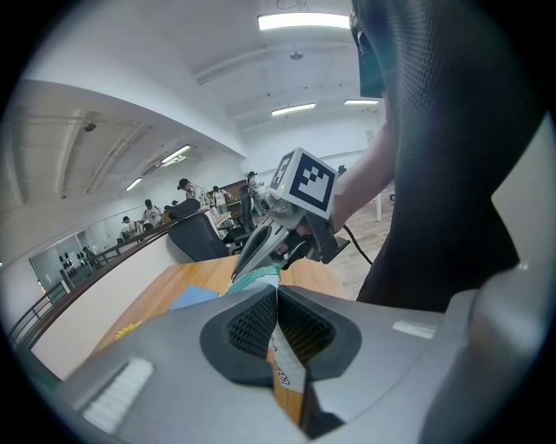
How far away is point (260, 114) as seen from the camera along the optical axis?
329.4 centimetres

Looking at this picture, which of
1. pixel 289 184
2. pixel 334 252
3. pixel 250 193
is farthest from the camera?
pixel 250 193

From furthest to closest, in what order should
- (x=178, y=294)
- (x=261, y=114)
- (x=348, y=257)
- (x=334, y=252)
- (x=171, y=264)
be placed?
(x=261, y=114), (x=348, y=257), (x=171, y=264), (x=178, y=294), (x=334, y=252)

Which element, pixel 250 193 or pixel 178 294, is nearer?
pixel 178 294

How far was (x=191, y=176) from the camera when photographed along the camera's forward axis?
417.6 centimetres

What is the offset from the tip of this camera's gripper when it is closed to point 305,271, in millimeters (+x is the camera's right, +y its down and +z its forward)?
(92, 131, 347)

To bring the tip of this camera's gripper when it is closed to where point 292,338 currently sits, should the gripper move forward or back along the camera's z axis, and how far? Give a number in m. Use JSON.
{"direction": "back", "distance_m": 0.028}

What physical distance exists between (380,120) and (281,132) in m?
3.736

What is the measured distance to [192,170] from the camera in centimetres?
413.3

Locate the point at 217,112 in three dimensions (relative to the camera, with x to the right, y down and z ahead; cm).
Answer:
(-137.4, -250.2, 230.8)

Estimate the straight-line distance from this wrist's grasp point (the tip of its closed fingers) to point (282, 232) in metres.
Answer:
0.058

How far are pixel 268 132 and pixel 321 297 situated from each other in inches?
194.66

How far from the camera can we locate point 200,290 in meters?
0.450

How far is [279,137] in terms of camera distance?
3972 millimetres

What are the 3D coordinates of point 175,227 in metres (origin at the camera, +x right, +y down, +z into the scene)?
(-0.769, 0.045, 0.832)

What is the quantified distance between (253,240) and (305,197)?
0.108m

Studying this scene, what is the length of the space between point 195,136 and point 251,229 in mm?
1735

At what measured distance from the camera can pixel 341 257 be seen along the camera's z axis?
1540 millimetres

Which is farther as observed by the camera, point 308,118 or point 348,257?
point 308,118

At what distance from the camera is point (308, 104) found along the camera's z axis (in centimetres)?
269.6

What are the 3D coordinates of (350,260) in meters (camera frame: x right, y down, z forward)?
(0.892, 0.481, 1.456)

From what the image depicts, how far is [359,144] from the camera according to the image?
3717mm

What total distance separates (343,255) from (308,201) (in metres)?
1.731

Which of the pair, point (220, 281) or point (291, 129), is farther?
point (291, 129)

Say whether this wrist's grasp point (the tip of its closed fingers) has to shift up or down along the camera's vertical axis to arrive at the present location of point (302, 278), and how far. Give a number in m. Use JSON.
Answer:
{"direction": "down", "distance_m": 0.145}

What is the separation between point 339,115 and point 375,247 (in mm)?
4489

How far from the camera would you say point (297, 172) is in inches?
5.10
